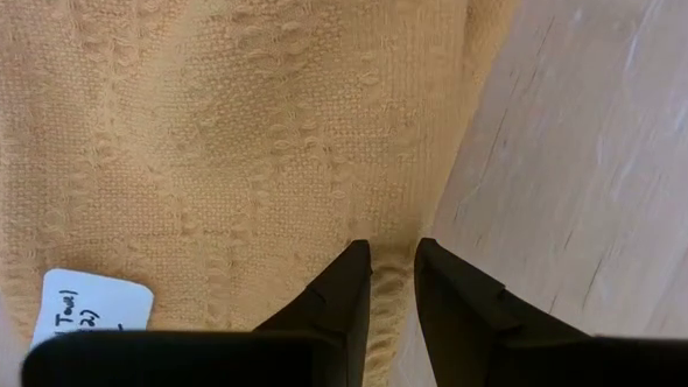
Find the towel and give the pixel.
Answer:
[390,293]

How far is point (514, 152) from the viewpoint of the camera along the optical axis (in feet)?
0.46

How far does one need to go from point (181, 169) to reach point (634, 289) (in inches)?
7.05

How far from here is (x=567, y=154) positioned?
14.1 centimetres

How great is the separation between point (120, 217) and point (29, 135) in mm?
43

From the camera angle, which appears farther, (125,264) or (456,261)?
(125,264)

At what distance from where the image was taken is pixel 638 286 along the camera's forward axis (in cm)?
14.7

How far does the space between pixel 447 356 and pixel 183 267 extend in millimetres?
101

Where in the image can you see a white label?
[91,310]

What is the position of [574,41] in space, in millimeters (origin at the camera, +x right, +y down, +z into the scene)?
(84, -55, 135)

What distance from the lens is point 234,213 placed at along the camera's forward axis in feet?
0.44

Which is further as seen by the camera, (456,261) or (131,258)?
(131,258)

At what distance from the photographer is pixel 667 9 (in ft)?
0.43

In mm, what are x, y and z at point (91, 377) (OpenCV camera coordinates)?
(-25, 18, 36)

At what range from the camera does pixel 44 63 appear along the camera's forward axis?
129 millimetres

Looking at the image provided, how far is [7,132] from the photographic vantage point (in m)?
0.13

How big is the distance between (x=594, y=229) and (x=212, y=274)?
0.15m

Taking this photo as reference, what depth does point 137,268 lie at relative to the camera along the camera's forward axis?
0.14 m
